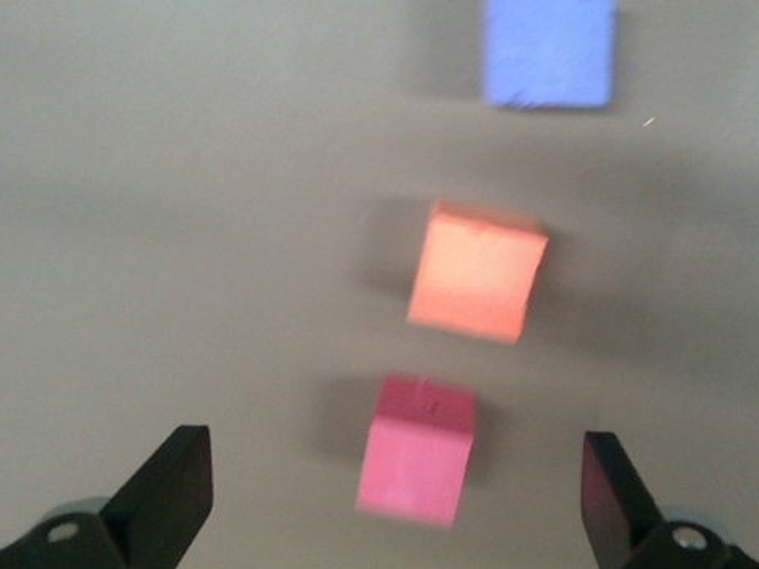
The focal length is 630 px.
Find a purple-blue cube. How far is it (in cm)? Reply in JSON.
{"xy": [550, 46], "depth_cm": 31.6}
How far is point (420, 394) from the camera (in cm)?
40.8
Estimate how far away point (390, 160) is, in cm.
39.2
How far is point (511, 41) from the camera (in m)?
0.317
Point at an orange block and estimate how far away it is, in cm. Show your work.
Position in the image: (477, 273)
Endpoints: (419, 259), (534, 284)
Size in the image = sqrt((534 - 419)**2 + (284 - 259)**2) = 118 px
Real size ~ 6.4 cm
Depth = focal length * real size / size in the image = 630 * 6.4 / 118 = 34.2 cm
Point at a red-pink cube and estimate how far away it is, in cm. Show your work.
Position in the image: (418, 449)
Endpoints: (403, 519), (432, 384)
Size in the image = sqrt((432 - 403)**2 + (519 - 384)**2) = 138 px
Real size ~ 8.3 cm
Depth = focal length * real size / size in the image = 630 * 8.3 / 138 = 37.9 cm
